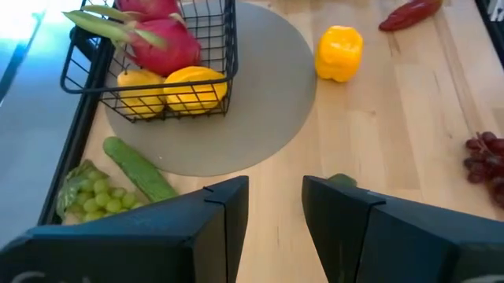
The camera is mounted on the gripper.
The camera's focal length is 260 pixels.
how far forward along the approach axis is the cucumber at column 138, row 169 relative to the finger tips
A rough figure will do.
24 cm.
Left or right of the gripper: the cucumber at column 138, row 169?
Left.
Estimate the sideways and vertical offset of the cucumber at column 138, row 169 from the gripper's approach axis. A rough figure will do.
Left by 18 cm, then down by 10 cm.
